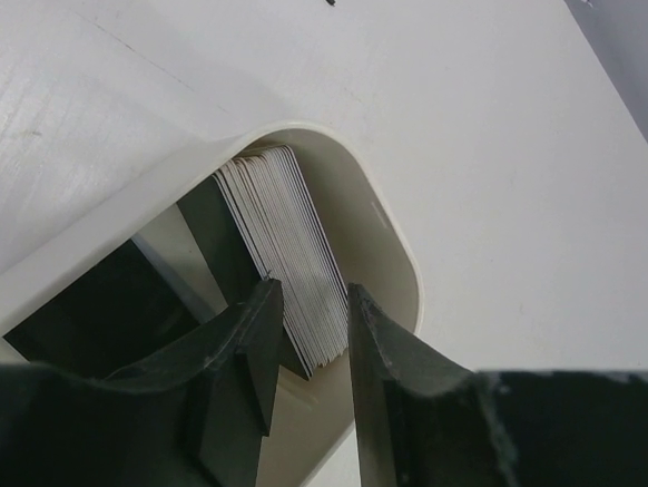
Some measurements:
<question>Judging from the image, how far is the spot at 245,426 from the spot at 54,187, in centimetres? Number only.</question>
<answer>12.3</answer>
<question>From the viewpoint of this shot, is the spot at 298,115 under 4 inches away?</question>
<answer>no</answer>
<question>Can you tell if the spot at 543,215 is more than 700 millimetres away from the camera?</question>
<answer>no</answer>
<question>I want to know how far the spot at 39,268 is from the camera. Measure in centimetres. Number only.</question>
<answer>11.9</answer>
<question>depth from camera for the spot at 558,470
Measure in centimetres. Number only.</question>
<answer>2.9</answer>
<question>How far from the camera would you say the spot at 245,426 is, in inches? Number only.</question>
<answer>3.6</answer>
